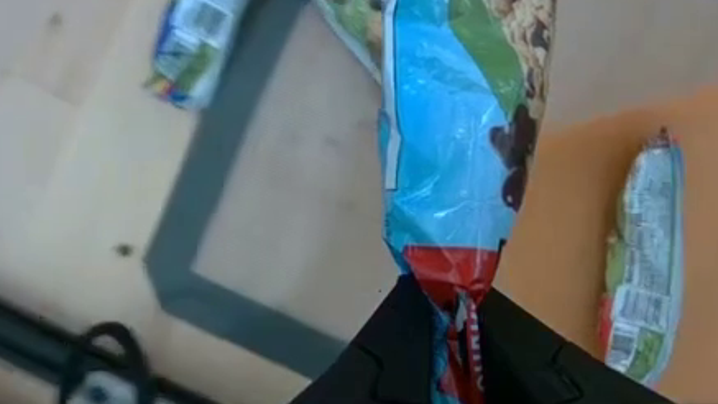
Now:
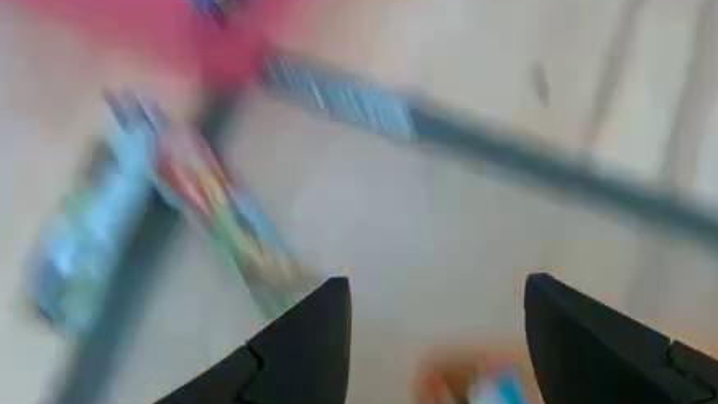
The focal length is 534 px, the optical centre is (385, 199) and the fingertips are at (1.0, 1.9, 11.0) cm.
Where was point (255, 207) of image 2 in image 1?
out of view
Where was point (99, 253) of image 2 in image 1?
[217, 24]
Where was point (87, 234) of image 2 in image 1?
[206, 2]
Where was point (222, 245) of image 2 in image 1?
[344, 8]
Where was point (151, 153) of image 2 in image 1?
out of view
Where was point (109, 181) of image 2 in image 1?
out of view
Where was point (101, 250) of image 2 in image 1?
[218, 20]
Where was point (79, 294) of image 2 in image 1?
[198, 69]
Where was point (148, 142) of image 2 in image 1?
out of view
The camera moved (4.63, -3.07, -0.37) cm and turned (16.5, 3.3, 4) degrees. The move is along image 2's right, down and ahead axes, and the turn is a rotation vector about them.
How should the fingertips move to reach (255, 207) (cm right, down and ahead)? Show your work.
Match in image 1: out of view, so can't triangulate
Depth by eye ≈ 29.8 cm
Right of the camera = (x - centre x) * depth / focal length = (255 - 385) * 29.8 / 534 = -7.3 cm
Down from the camera = (y - centre y) * depth / focal length = (207 - 199) * 29.8 / 534 = 0.4 cm
From the fingertips = (right, down, depth) - fingertips = (-7.3, 0.4, 29.8) - (1.0, 1.9, 11.0) = (-8.3, -1.5, 18.8) cm
Is that point where the fingertips would close? no
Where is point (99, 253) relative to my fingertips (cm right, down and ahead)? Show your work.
Match in image 1: (217, 24)
Lens distortion: small
Corrected for the turn = (217, 24) rotated by (-16.5, -3.3, -4) degrees = (185, 194)
Parallax in x = 185 - 99 = 86 px
Pixels from centre = 185 - 385 = -200 px
Depth = (focal length * move right - pixels from centre * move ahead) / parallax = (534 * 4.63 - (-200) * (-0.37)) / 86 = (2472.42 - 74) / 86 = 2398.42 / 86 = 27.9 cm
Right of the camera ≈ -15.1 cm
Down from the camera ≈ 2.9 cm
From the fingertips = (right, down, depth) - fingertips = (-15.1, 2.9, 27.9) - (1.0, 1.9, 11.0) = (-16.1, 1.0, 16.9) cm
Is that point where the fingertips would close? no
